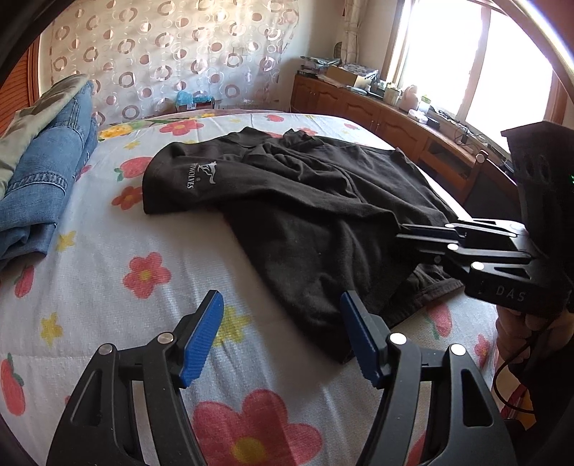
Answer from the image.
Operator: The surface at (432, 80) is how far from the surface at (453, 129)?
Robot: Best guess: 19.3 in.
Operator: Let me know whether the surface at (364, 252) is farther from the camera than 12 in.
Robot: nope
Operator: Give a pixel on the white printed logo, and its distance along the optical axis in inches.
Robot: (208, 171), 6.6 in
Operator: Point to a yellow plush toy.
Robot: I don't see any yellow plush toy in this image.
